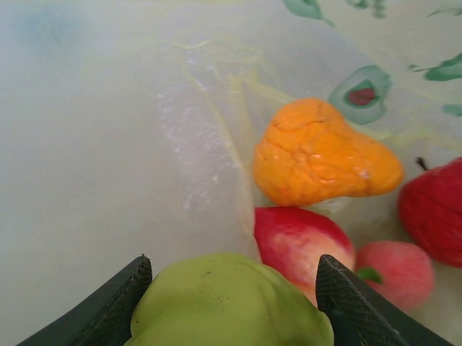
which way does the orange fruit near (321,155) move in the image to get to the yellow-green fruit near (231,303), up or down? Down
can you tell me if the orange fruit near (321,155) is down or up from the red-and-white fruit near (299,241) in the picture? Up
To reach the orange fruit near (321,155), which way would the yellow-green fruit near (231,303) need to slide across the image, right or left? Right
With the gripper camera view in mind, would the orange fruit near (321,155) be narrower than 4.2 inches? (yes/no) Yes
With respect to the camera, is the yellow-green fruit near (231,303) moved farther or closer when it's brought to the red-and-white fruit near (299,241)? Farther
With the camera as the reference point, is the yellow-green fruit near (231,303) closer or farther than the orange fruit near (321,155)? Closer
